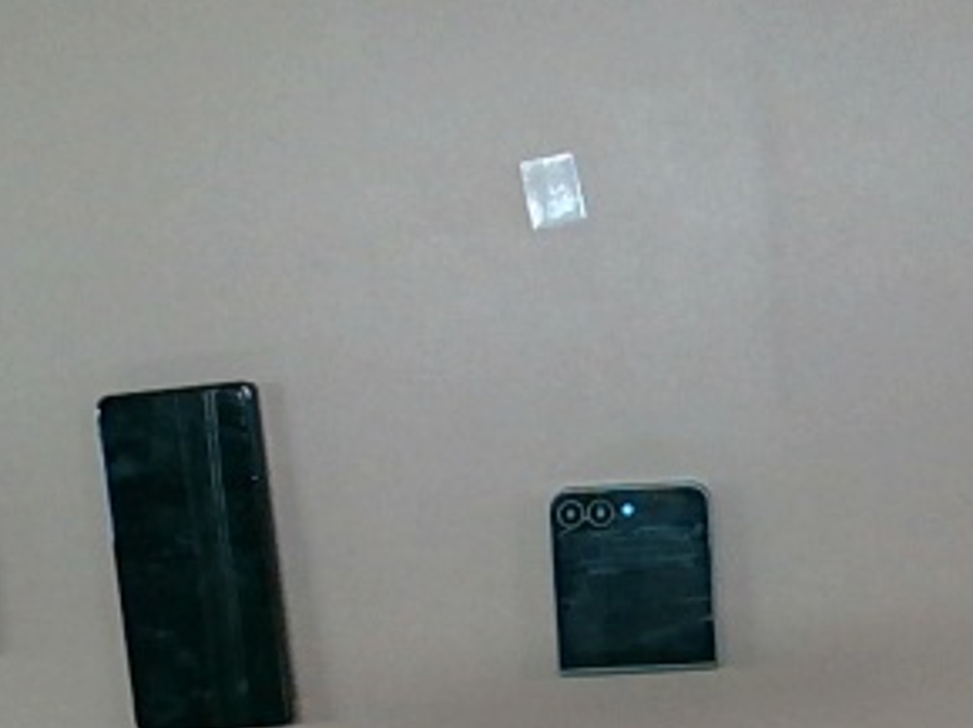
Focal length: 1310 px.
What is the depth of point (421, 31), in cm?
56.4
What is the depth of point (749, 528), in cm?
58.5
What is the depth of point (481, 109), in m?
0.567
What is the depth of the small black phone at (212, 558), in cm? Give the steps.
Actual span ≈ 7.3 cm
Opposite edges: (119, 570), (275, 550)
Span in the image = √((275 − 119)² + (570 − 550)²) = 157 px
Depth = focal length × actual span / span in the image = 1310 × 7.3 / 157 = 60.9 cm
